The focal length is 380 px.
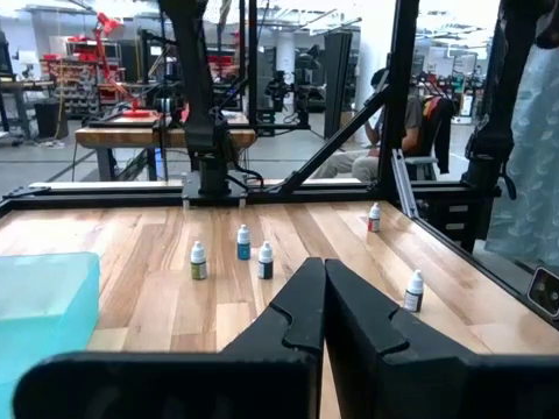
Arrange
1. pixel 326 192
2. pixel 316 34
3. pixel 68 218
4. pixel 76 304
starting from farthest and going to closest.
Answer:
pixel 316 34
pixel 326 192
pixel 68 218
pixel 76 304

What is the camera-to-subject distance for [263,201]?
2.552 feet

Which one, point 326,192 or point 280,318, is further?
point 326,192

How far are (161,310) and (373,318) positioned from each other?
39.9cm

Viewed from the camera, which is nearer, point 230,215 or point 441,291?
point 441,291

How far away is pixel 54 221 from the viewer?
669 millimetres

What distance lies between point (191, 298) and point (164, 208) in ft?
1.096

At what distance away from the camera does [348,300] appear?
0.253 ft

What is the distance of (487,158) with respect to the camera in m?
0.850

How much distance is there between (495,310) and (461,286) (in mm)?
55

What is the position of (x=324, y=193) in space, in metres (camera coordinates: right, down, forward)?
(0.095, -0.033, 0.794)

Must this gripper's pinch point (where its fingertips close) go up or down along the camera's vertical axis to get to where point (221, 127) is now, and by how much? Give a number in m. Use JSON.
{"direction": "up", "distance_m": 0.173}

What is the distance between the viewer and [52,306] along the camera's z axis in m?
0.415

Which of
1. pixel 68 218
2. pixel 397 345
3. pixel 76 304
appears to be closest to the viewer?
pixel 397 345

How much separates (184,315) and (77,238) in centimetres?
29.8

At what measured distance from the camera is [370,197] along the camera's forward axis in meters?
0.813

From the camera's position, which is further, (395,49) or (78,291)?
(395,49)

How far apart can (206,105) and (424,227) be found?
17.52 inches

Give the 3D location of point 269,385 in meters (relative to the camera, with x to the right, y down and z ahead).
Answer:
(-0.001, 0.016, 0.035)

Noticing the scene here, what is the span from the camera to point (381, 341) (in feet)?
0.199

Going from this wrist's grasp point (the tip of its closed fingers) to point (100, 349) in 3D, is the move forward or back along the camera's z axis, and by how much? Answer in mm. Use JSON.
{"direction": "forward", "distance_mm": 253}

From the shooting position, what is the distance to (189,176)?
0.836m

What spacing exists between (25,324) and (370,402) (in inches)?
17.70

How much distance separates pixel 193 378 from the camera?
3.5 centimetres

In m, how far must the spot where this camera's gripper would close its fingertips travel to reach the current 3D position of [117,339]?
0.340

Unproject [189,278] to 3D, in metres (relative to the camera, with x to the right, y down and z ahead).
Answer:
(-0.116, 0.090, 0.492)

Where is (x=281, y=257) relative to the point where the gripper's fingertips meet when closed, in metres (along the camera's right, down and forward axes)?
(-0.011, 0.050, 0.440)
